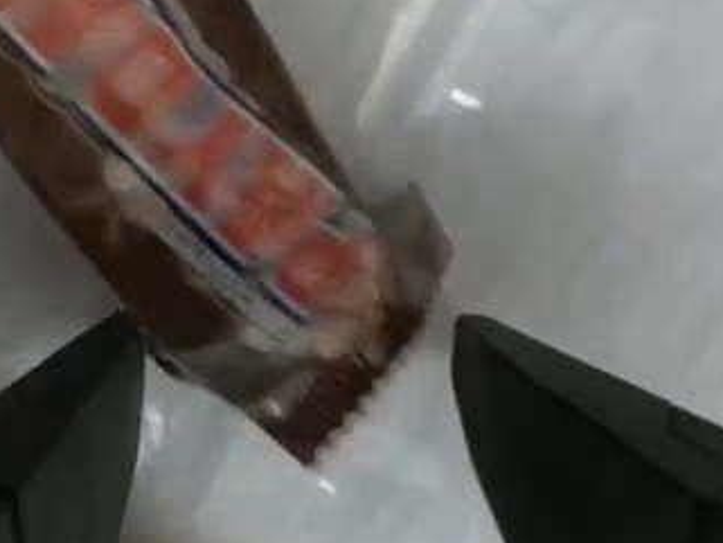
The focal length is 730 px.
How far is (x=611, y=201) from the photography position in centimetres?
11.6

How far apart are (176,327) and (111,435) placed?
0.049 feet

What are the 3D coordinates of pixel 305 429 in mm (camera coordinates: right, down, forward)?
(-8, 21, 99)

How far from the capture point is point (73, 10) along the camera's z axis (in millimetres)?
71

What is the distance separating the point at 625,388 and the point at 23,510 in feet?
0.21

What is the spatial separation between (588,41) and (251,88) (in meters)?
0.05

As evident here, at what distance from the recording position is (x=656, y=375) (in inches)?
5.02

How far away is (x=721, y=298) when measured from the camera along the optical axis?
0.12 m

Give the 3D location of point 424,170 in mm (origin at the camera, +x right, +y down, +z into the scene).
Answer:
(9, -15, 109)

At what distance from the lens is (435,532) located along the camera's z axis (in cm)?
13.1

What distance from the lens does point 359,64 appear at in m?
0.10

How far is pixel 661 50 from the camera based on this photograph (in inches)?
4.32

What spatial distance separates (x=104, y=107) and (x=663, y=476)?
0.209 feet

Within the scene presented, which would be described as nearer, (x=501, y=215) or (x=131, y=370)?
(x=131, y=370)

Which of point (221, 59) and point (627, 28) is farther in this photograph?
point (627, 28)

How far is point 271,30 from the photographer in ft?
0.32

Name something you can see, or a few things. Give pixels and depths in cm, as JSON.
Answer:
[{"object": "brown bar", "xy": [161, 152], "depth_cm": 7.8}]
